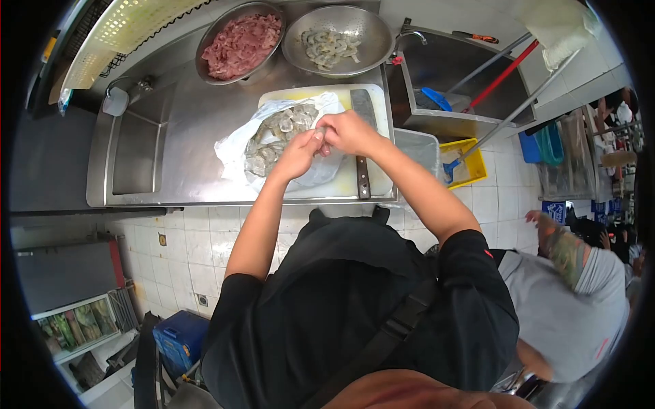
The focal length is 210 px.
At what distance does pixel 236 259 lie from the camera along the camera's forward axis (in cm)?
36.2

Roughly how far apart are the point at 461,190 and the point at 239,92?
1.59 m

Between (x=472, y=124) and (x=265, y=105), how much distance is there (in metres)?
1.06

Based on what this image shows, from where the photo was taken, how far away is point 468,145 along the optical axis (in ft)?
3.79

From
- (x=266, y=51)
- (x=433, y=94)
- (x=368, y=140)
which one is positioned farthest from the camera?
(x=433, y=94)

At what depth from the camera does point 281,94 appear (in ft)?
1.86

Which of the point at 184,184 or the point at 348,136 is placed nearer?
the point at 348,136

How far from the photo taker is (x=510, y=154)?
1360 mm

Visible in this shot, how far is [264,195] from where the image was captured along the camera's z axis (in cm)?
38.1

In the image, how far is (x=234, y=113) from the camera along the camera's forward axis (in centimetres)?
65.2

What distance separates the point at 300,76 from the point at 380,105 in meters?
0.28

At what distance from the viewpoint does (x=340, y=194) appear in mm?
566

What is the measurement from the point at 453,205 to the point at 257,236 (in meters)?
0.36

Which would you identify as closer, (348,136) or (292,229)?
(348,136)

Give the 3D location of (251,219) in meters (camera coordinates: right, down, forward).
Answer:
(-0.151, 0.041, 0.377)

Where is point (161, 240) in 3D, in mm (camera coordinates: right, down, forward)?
(-1633, 421, 1506)

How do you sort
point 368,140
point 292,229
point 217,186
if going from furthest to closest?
point 292,229, point 217,186, point 368,140

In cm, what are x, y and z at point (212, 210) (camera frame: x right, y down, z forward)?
(-96.4, 10.6, 150.6)

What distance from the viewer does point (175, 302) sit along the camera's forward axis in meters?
1.51

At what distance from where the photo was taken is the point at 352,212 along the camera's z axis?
53.24 inches

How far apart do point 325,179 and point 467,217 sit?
35.5 centimetres

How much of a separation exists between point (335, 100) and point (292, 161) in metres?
0.27

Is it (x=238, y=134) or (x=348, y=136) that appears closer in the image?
(x=348, y=136)
